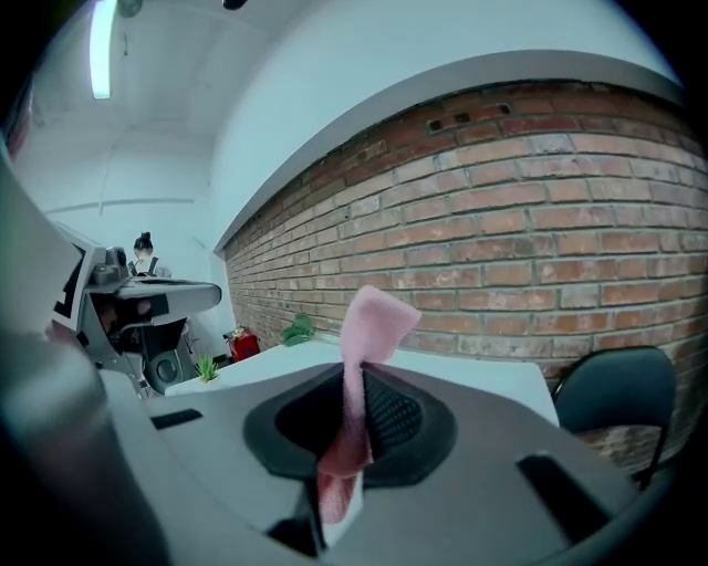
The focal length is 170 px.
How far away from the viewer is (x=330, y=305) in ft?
2.123

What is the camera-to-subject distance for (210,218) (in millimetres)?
1484

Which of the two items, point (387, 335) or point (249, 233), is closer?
point (387, 335)

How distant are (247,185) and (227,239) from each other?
85.8 cm

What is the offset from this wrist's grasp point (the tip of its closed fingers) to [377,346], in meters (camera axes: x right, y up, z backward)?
(0.021, 0.008, 0.000)

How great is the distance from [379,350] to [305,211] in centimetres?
69.7

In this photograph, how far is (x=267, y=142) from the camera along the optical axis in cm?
56.4

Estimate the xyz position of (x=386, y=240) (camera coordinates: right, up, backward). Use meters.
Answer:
(0.087, 0.112, -0.469)

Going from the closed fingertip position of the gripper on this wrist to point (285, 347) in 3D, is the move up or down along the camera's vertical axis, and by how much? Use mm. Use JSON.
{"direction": "down", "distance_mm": 202}

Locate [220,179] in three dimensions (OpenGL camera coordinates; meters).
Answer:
(-1.248, 0.920, -1.146)

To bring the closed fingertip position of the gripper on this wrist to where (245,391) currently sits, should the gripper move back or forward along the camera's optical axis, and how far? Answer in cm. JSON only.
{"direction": "back", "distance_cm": 5.0}

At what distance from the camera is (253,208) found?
83.5 cm

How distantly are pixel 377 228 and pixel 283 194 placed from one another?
592mm

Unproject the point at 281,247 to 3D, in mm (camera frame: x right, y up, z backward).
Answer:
(-391, 169, -821)

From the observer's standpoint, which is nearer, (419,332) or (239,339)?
(419,332)

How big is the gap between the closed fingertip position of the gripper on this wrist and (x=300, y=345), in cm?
55.1

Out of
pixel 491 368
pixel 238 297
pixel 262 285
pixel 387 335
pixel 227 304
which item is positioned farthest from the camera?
pixel 227 304

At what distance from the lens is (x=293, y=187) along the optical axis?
70.4 cm

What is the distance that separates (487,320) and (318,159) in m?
0.735

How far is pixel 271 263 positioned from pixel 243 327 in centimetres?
94.3

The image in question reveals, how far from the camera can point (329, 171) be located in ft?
1.843

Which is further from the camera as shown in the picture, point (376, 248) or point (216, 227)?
point (216, 227)

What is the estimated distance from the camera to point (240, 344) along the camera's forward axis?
1192 millimetres

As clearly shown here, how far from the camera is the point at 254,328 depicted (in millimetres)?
1283

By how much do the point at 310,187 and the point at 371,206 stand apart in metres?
0.327

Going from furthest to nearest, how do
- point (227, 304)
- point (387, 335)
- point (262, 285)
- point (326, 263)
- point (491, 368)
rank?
point (227, 304) → point (262, 285) → point (326, 263) → point (491, 368) → point (387, 335)

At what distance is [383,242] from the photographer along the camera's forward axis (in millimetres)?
476
